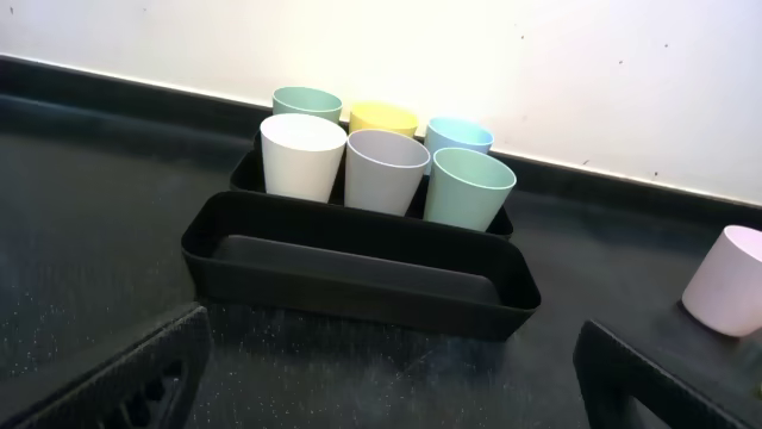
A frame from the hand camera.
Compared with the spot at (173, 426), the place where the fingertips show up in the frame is higher.
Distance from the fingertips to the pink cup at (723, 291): 0.40 m.
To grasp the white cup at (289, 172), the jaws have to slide left.
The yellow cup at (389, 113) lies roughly 0.39 m from the fingertips.
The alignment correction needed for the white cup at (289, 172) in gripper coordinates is 0.09 m to the left and 0.04 m down.
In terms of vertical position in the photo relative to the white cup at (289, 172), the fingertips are further down.
